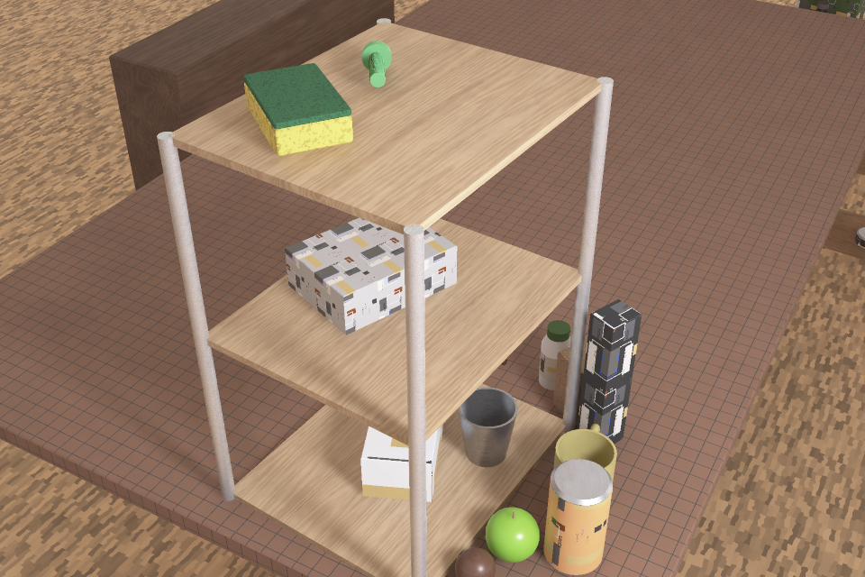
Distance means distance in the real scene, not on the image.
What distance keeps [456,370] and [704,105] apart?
124.1cm

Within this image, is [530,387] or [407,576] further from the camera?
[530,387]

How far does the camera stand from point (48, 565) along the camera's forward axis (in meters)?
2.088

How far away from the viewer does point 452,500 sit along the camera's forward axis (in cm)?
120.3

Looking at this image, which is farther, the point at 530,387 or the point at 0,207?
the point at 0,207

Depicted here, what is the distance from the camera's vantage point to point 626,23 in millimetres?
2408

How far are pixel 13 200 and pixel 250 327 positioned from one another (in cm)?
246.1

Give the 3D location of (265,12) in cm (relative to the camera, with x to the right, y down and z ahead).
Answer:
(-38.7, -64.0, 235.7)

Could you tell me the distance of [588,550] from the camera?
1099mm

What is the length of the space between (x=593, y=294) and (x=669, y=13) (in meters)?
1.185

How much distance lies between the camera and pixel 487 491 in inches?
47.80

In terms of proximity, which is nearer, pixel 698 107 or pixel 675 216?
pixel 675 216

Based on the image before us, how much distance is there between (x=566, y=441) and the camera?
119.7cm

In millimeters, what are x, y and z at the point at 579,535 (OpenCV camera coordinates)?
(157, 263, 1082)

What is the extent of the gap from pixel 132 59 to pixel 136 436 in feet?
3.638

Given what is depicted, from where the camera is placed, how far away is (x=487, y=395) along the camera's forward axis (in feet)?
4.108

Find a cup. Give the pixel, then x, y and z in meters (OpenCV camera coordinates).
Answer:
(487,413), at (0.069, 0.155, 1.265)

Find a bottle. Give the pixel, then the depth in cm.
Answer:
(550, 352), 133.5 cm

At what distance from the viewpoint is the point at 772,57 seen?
88.65 inches
